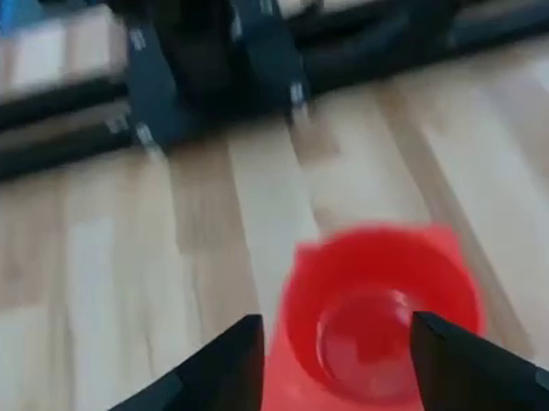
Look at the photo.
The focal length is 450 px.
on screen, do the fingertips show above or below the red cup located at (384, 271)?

below

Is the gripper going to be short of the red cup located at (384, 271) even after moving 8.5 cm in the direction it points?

yes

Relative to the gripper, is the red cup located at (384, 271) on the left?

no

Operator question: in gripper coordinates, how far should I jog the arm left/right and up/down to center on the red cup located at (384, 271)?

right: 3.5 cm, down: 3.1 cm

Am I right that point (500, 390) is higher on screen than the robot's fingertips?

no

